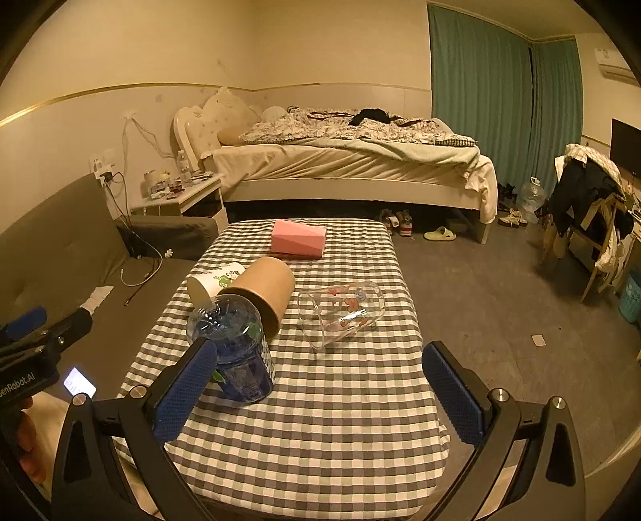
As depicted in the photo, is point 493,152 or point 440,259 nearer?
point 440,259

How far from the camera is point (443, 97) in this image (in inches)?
83.69

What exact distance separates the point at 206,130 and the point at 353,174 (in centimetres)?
112.9

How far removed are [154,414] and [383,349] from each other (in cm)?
27.8

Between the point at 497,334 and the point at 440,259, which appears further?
the point at 440,259

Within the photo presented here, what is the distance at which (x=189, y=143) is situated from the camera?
1.335 m

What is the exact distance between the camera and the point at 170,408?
6.3cm

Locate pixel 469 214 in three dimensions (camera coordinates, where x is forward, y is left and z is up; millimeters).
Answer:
(1628, -1158, 428)

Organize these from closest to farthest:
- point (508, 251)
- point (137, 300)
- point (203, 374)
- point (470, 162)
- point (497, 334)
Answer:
point (203, 374) → point (137, 300) → point (497, 334) → point (470, 162) → point (508, 251)

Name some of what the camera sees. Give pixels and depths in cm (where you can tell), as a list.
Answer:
- checked table (321,421): 22.0 cm
- unmade bed (349,160): 134.6 cm
- clear glass (343,311)
- pink box (299,240): 44.5 cm
- brown cup (267,293): 28.0 cm
- blue water bottle (238,353)

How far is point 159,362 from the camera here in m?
0.271

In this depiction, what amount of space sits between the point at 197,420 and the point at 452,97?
11.089 feet

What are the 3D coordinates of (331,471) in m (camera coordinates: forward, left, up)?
(0.173, -0.011, -0.189)

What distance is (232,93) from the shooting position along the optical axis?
5.911 ft

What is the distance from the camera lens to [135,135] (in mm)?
944

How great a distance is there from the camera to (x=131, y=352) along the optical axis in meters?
0.506

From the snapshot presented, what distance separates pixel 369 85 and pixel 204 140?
6.366 feet

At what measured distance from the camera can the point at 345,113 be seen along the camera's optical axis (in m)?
1.949
